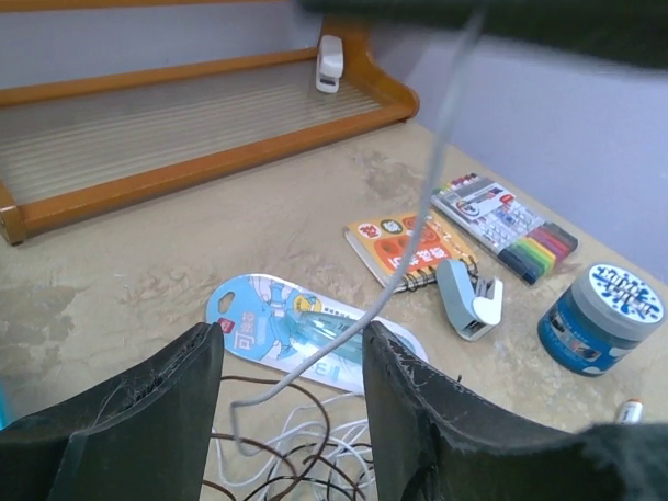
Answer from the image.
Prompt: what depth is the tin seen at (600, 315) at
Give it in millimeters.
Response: 354 mm

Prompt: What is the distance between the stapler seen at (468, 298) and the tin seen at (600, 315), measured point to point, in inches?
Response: 4 in

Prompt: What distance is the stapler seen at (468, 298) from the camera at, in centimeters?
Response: 38 cm

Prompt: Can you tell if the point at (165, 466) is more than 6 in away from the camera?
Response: No

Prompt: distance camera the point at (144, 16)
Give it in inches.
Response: 19 in

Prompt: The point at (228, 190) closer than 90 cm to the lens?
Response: Yes

